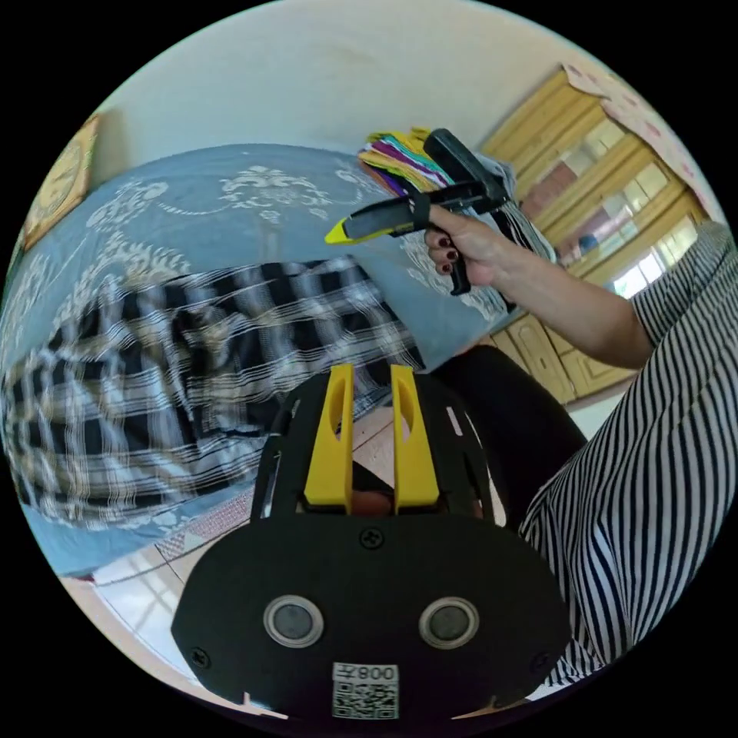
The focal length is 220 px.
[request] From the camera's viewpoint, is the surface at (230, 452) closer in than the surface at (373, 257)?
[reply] yes
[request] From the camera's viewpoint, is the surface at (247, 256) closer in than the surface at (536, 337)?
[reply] yes
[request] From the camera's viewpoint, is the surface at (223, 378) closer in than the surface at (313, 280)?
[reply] yes
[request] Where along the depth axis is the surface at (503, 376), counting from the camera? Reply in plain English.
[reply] 15.6 inches.
